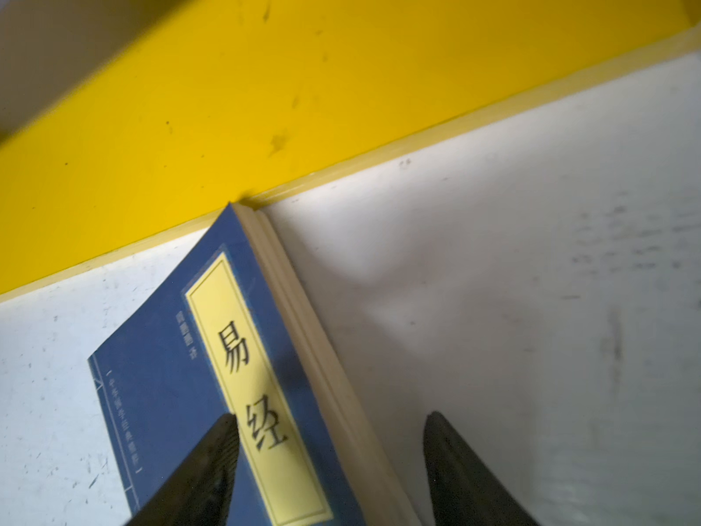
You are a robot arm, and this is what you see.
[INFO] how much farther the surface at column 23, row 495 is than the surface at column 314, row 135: 7.2 cm
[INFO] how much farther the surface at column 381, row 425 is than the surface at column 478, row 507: 4.4 cm
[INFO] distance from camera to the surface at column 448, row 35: 9.5 cm
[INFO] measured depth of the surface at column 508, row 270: 9.8 cm
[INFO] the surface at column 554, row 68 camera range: 8.6 cm
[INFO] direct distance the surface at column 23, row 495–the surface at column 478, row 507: 28.3 cm
